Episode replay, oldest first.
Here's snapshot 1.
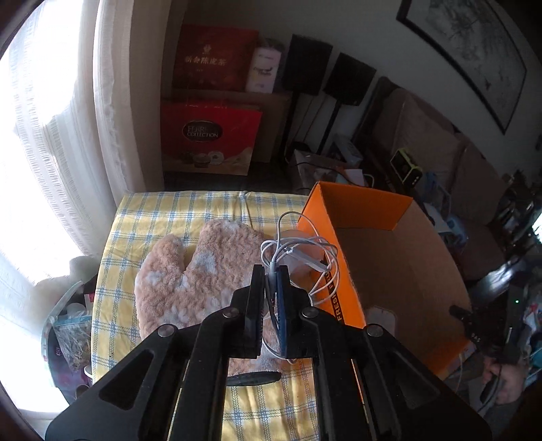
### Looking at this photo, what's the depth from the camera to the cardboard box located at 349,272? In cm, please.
19.6

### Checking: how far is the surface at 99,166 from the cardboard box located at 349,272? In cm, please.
46.1

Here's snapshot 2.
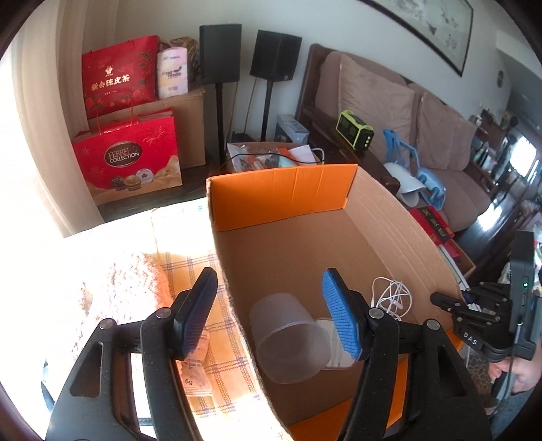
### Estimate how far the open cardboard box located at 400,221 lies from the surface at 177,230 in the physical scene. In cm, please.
32.7

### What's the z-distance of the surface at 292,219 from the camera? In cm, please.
33.2

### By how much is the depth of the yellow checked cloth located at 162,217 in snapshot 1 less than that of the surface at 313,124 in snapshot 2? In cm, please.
54.1

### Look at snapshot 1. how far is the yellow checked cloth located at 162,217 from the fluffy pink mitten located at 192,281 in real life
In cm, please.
14.6

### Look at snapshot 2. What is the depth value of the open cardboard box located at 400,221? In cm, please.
26.1

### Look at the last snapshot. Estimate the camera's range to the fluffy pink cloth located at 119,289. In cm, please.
17.6

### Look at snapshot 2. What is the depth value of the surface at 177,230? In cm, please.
29.0

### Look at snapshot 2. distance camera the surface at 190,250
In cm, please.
27.2

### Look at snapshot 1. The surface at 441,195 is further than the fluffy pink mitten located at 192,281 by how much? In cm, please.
62.0

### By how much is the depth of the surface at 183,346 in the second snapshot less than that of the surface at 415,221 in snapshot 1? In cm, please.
29.3

